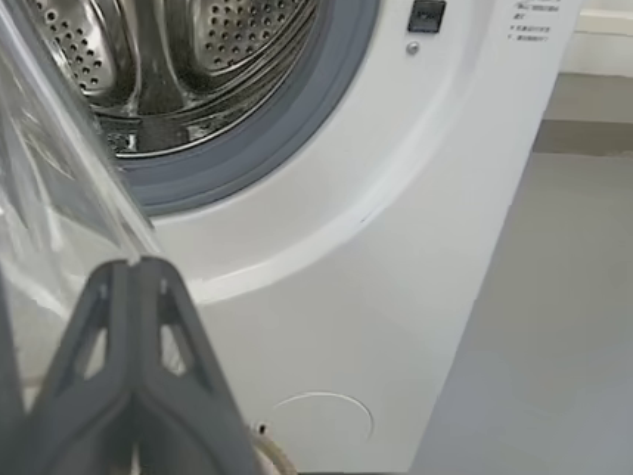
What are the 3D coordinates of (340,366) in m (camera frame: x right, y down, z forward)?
(0.017, 0.105, 0.630)

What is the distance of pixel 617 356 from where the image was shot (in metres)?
0.98

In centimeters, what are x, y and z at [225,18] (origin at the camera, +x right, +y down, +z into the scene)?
(-9.4, -23.1, 76.4)

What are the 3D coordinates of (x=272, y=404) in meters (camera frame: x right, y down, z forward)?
(-0.039, 0.141, 0.642)

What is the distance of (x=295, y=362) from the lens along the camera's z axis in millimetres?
618

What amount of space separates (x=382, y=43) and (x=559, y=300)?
25.95 inches

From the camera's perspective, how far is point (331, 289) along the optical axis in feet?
1.90

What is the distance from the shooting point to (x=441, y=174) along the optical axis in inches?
21.13

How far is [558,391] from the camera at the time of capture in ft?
2.96

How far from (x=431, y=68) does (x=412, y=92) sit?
0.02 meters

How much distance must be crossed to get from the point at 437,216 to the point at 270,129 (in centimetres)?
13.8

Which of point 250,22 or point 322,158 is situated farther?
point 250,22

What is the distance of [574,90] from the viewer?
1.54m

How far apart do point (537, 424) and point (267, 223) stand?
1.473 feet

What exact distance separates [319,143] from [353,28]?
0.09 metres

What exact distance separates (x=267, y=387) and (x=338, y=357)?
0.06 metres

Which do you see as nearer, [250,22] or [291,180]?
[291,180]

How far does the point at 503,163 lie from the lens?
0.54m

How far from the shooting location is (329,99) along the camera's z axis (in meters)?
0.50

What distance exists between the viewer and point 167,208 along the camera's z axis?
0.53 meters
